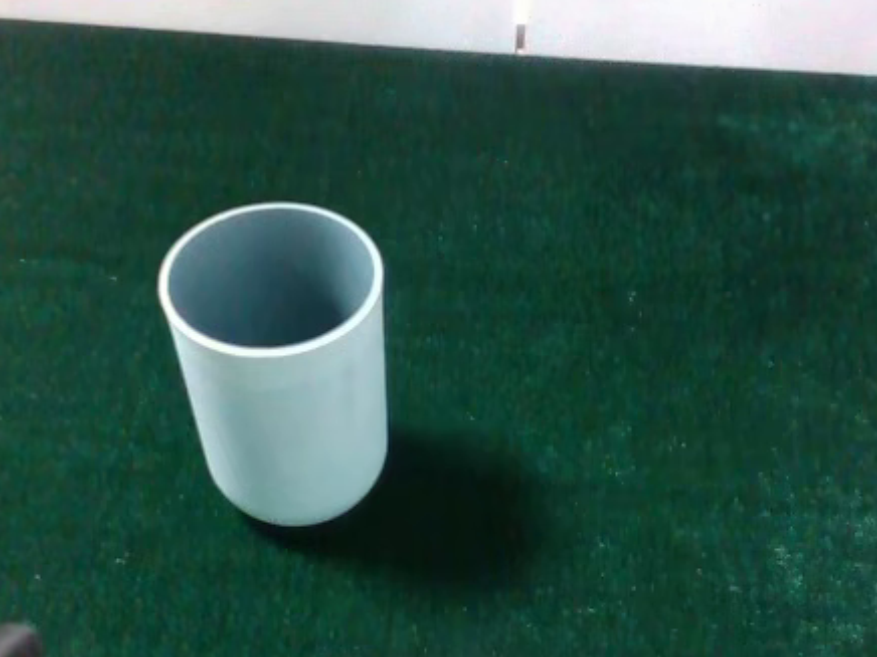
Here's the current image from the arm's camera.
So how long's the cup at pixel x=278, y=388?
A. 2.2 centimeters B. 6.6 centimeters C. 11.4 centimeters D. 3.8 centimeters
C
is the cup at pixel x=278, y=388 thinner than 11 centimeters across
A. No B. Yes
B
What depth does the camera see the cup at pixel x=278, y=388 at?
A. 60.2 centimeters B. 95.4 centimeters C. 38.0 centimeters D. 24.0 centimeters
C
